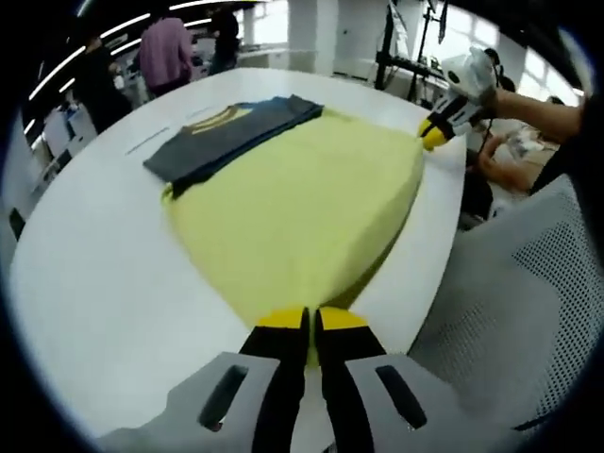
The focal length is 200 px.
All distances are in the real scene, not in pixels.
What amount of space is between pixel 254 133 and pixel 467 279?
0.339 m

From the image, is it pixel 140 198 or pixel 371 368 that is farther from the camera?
pixel 140 198

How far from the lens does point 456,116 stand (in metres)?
0.216

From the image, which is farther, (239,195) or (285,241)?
(239,195)

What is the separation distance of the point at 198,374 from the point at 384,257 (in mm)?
168

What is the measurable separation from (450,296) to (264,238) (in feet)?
0.588

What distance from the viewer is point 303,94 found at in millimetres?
454

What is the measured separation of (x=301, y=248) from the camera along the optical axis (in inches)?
6.54

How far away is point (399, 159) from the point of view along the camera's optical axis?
0.863ft

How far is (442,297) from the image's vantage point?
0.149 meters

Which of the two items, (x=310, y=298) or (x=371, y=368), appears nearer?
(x=371, y=368)

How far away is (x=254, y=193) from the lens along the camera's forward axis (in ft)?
0.687

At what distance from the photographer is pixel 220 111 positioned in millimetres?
380

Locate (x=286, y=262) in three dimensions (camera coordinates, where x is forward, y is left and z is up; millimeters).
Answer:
(157, 19, -33)

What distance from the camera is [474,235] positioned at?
17.2 centimetres

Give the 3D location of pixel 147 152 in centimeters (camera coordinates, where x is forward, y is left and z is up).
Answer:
(28.1, 32.1, 13.7)

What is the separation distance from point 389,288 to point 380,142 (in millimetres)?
237
